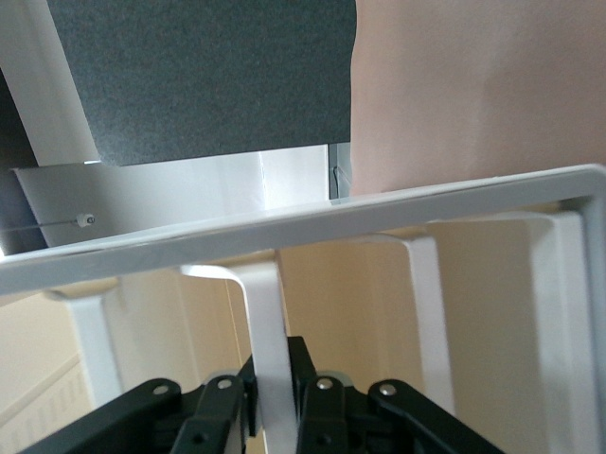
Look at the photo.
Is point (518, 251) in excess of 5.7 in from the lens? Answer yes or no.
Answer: yes
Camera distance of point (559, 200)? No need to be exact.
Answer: 0.16 m
